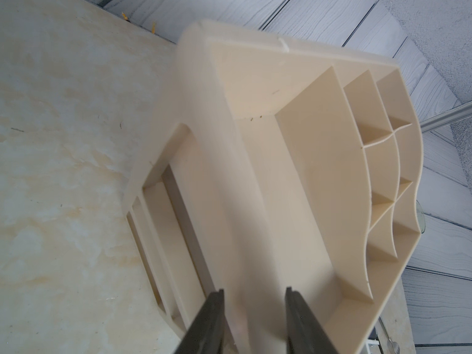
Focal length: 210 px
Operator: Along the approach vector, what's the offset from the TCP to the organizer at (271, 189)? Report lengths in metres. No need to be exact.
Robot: 0.06m
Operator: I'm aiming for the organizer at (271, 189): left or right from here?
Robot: right
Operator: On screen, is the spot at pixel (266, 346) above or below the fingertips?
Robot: below
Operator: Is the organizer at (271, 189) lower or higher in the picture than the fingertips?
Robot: higher
